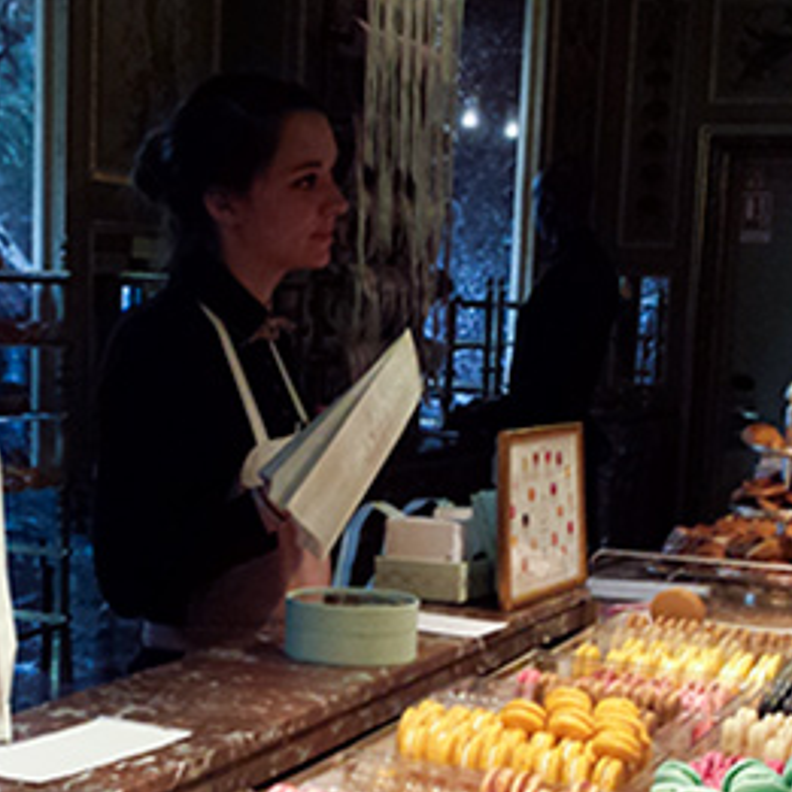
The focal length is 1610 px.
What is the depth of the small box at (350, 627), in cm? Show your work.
Edges: (282, 626), (418, 630)
Physical span: about 22.6 cm
Apparent span = sqrt((418 - 282)^2 + (630 - 626)^2) = 136 px
Distance from the camera = focal length * physical span / apparent span = 1610 * 22.6 / 136 = 267.5 cm
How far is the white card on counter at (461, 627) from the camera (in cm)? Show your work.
Edges: (418, 616), (506, 627)
Physical span: about 16.8 cm
Apparent span = sqrt((506 - 418)^2 + (627 - 616)^2) = 89 px
Distance from the camera = focal length * physical span / apparent span = 1610 * 16.8 / 89 = 303.9 cm
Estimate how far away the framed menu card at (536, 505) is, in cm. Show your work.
Edges: (541, 426), (541, 601)
Physical span: about 36.7 cm
Apparent span = 601 - 426 = 175 px
Distance from the camera = focal length * physical span / apparent span = 1610 * 36.7 / 175 = 337.6 cm
